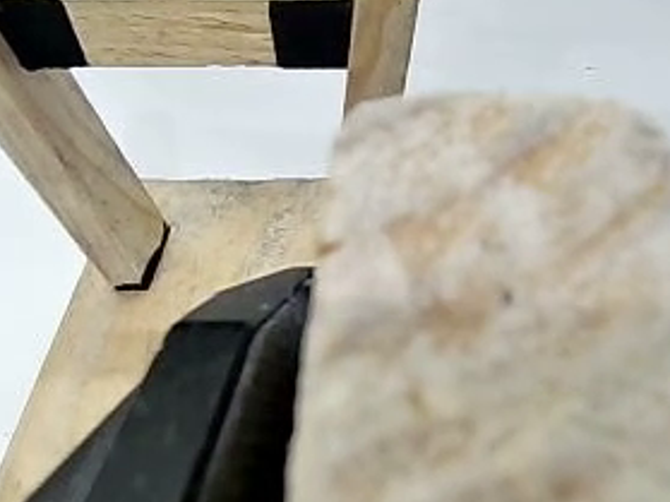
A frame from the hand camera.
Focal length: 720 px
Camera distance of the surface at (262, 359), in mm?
69 mm
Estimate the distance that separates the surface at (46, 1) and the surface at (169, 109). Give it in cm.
24.9 cm
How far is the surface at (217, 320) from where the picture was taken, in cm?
7.3 cm
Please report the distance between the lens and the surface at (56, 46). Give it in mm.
203 mm
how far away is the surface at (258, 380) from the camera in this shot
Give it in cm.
6.8 cm
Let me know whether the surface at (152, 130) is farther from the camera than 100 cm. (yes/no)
no
